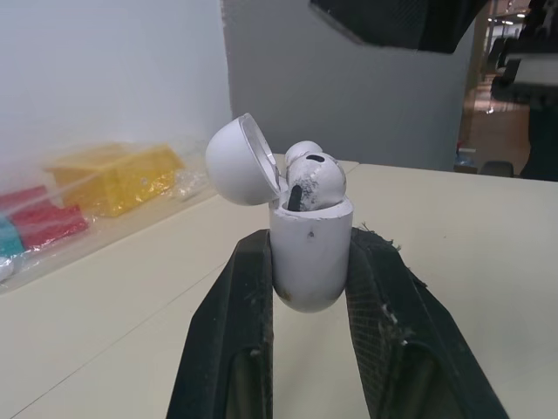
closest to lens, the spot at pixel x=78, y=172 or the case at x=309, y=254 ... the case at x=309, y=254
the spot at pixel x=216, y=82 z-depth ... 82.5 cm
more distant of the spot at pixel x=126, y=159 / the spot at pixel x=210, y=292 ... the spot at pixel x=126, y=159
depth reading for the spot at pixel x=128, y=181 ... 48.7 cm
nearest pick (the spot at pixel x=161, y=175, the spot at pixel x=64, y=257) ... the spot at pixel x=64, y=257
dist the case at x=309, y=254 to the spot at pixel x=78, y=172 ... 49.0 cm
measured distance the spot at pixel x=64, y=257 to the spot at pixel x=161, y=175 ... 18.9 cm
